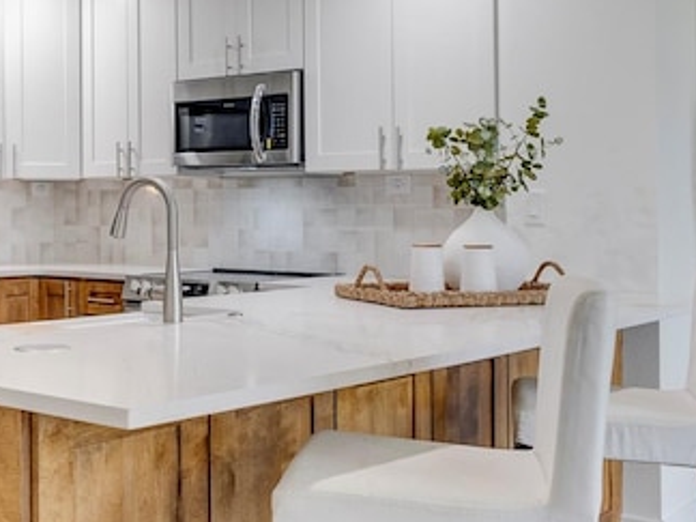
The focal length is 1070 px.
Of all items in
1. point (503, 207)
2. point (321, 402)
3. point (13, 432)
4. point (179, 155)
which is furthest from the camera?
point (179, 155)

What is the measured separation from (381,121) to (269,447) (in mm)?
2364

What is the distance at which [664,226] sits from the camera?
359 cm

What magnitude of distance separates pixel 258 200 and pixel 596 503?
3675 millimetres

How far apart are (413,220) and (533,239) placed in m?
0.89

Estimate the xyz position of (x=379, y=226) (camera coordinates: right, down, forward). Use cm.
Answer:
(13, -15, 470)

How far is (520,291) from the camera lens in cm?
299

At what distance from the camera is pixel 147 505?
1.78 m

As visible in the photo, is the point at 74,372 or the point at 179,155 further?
the point at 179,155

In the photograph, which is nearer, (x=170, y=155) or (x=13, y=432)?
(x=13, y=432)

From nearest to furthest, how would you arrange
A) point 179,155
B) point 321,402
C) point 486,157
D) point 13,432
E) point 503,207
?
point 13,432, point 321,402, point 486,157, point 503,207, point 179,155

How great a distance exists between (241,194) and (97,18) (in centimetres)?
111

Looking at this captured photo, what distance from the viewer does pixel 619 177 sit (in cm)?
361

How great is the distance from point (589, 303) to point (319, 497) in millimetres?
491

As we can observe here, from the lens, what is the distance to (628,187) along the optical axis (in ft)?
11.8

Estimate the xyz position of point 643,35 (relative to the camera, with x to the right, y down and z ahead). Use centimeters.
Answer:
(95, -72, 356)

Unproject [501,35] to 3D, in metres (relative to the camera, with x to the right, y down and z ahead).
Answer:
(0.54, -0.80, 3.89)

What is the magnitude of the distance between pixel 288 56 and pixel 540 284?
187 centimetres

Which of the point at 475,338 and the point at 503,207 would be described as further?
the point at 503,207

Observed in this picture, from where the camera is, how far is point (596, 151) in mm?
3651

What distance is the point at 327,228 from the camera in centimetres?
487

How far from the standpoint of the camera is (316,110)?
4.41 m

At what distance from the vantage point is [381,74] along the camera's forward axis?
166 inches
